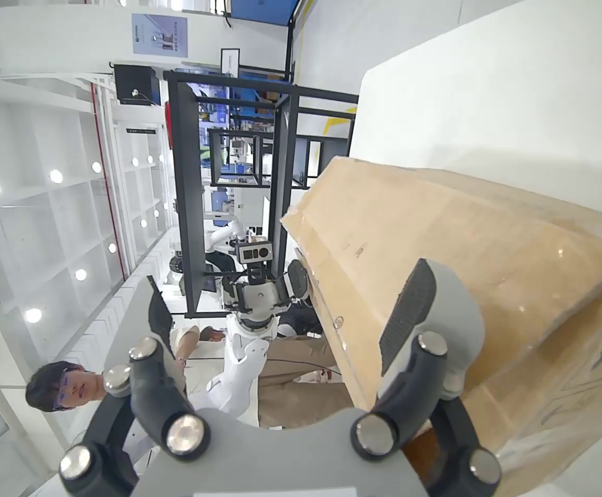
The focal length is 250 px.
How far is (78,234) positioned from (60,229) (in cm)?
37.5

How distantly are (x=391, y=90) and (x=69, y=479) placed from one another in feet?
2.030

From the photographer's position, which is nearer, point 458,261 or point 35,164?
point 458,261

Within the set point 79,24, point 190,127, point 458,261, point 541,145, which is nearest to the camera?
point 458,261

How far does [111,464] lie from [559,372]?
16.3 cm

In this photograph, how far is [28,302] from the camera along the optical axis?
310.1 centimetres

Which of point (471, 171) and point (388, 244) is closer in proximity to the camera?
point (388, 244)

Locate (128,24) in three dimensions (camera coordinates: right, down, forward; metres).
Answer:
(-1.864, -2.416, 2.513)

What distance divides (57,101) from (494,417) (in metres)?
5.419

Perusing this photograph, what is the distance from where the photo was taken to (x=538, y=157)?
0.246 metres

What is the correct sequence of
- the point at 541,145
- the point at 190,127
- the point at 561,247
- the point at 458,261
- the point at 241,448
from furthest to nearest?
the point at 190,127, the point at 541,145, the point at 458,261, the point at 561,247, the point at 241,448

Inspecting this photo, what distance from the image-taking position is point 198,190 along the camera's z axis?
0.906 meters

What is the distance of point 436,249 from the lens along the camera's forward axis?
15.4cm

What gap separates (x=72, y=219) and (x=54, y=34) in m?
2.617

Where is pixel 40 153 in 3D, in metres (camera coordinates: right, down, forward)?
(-3.693, -1.336, 3.287)

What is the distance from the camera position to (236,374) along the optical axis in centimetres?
51.3

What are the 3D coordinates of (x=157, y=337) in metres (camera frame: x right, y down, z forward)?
(-0.048, 0.031, 0.082)

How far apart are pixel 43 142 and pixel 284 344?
4709mm

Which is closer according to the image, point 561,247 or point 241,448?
point 241,448

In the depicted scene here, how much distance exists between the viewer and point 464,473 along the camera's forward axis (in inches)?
2.35

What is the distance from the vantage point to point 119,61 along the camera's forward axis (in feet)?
8.763

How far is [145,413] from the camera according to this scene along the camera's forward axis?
61 millimetres

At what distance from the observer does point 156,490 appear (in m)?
0.046
